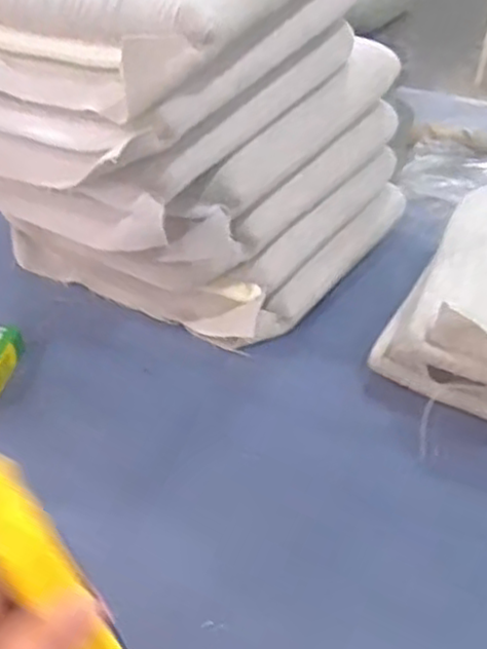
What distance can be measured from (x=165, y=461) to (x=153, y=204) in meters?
0.271

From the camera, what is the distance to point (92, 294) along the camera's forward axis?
1.042 m

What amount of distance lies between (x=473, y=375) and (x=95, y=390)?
0.422 meters

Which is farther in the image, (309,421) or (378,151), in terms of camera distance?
(378,151)

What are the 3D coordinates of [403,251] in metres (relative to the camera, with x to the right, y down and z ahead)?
(0.249, -0.111, 1.185)

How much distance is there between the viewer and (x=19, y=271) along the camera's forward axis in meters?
1.090

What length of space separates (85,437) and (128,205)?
0.252m

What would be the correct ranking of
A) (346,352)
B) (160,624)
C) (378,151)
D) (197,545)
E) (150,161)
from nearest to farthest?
(160,624) → (197,545) → (150,161) → (346,352) → (378,151)

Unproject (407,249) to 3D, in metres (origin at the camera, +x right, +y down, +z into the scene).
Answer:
(0.256, -0.114, 1.189)

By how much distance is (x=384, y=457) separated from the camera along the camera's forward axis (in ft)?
2.528

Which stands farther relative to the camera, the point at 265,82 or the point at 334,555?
the point at 265,82

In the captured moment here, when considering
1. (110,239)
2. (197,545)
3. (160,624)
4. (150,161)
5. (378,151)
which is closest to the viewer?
(160,624)

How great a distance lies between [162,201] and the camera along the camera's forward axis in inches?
31.03

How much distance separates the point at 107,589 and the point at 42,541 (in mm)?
382

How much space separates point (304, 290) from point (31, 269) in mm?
412

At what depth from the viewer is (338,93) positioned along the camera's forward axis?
97.4 cm

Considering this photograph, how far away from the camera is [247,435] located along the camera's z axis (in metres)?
0.782

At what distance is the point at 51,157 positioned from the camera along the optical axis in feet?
2.734

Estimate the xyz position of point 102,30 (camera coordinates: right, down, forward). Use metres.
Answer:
(-0.142, -0.289, 0.760)

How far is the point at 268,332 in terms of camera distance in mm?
945

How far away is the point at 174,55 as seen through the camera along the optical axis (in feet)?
2.319

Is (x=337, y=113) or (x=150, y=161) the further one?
(x=337, y=113)

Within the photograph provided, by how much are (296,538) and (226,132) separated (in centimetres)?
44.3
